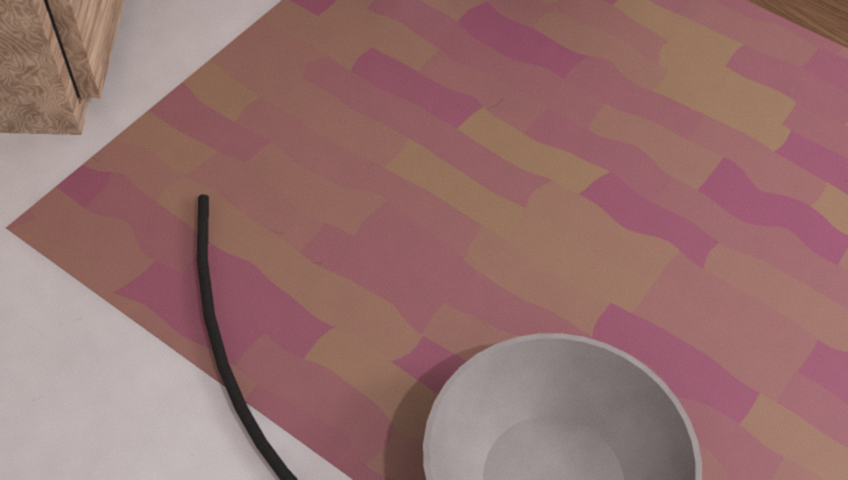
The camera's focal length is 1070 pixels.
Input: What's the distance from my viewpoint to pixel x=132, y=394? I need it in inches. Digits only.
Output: 21.7
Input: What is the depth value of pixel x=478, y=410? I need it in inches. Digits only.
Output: 21.0
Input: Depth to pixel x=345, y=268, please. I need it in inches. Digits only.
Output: 23.6
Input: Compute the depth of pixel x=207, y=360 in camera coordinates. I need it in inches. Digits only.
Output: 22.2
